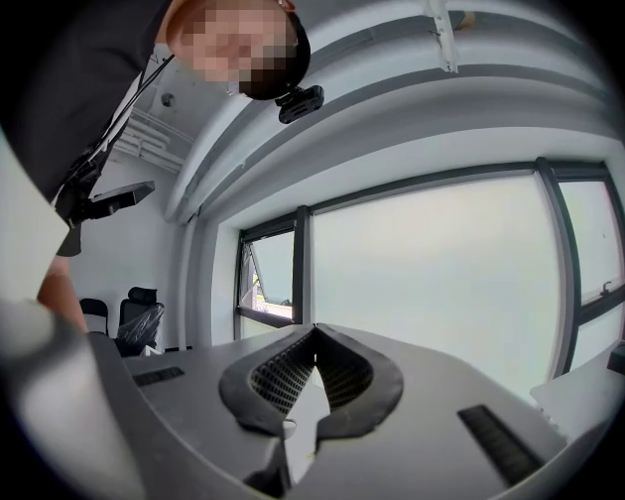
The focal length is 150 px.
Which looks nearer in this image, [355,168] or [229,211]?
[355,168]

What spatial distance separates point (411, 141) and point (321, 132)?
0.465 metres

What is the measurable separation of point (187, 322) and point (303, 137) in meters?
2.314

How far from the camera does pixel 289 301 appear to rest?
4.457 feet

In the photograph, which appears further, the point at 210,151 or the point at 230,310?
the point at 210,151

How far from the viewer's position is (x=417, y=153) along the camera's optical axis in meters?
0.514

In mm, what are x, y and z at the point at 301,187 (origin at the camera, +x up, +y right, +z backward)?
(366, -67, -829)

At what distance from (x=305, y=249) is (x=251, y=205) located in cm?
51.4

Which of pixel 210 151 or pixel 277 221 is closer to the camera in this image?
pixel 277 221

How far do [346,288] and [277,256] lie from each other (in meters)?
0.746

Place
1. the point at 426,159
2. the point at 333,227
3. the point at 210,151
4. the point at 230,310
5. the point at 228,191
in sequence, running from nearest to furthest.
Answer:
the point at 426,159 < the point at 333,227 < the point at 228,191 < the point at 230,310 < the point at 210,151

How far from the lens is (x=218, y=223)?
136.9 cm

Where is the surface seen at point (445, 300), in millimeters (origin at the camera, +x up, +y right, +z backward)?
(-252, 660, -578)

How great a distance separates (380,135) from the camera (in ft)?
1.759

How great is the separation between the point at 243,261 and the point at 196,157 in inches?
41.35

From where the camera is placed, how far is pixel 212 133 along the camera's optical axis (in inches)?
23.43

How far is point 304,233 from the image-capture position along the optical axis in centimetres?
102.4

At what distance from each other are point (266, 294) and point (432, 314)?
1466 mm

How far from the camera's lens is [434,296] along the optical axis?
2.022 feet

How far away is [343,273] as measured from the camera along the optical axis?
3.001 ft

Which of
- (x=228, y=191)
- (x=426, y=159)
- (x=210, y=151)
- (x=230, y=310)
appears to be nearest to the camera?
(x=426, y=159)

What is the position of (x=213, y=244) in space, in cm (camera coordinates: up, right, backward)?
(5.2, -100.1, -136.8)

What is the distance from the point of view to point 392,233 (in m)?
0.782
